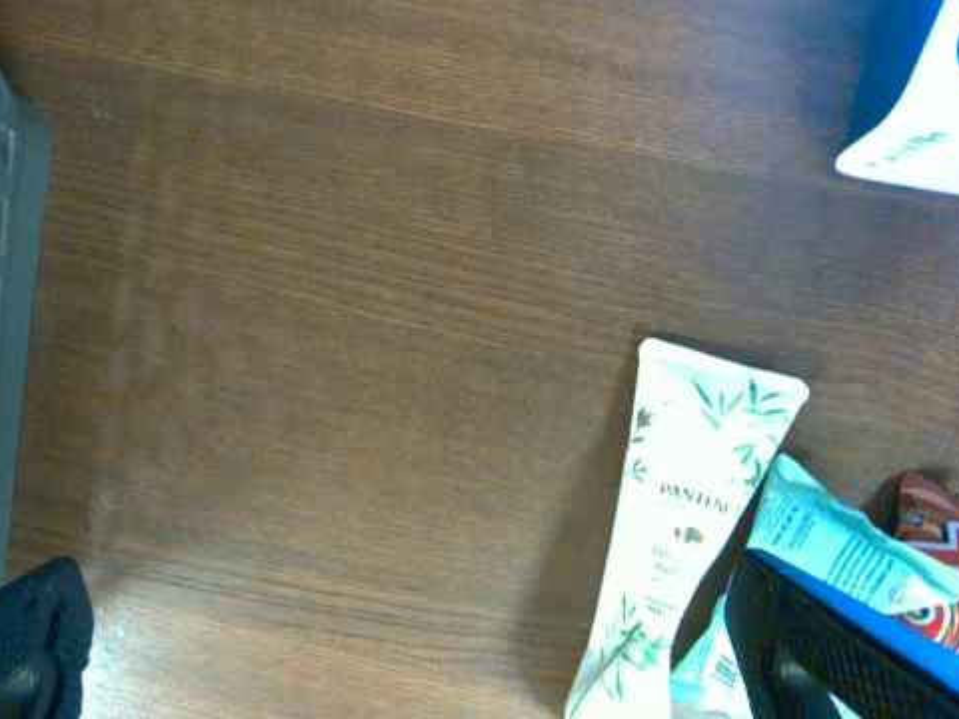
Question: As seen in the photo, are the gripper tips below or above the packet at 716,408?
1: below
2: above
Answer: 1

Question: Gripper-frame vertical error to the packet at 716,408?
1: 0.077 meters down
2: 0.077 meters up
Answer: 1

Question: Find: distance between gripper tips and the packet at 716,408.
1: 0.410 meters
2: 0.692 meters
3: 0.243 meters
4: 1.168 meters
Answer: 3

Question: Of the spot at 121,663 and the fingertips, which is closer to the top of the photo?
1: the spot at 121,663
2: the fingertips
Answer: 2

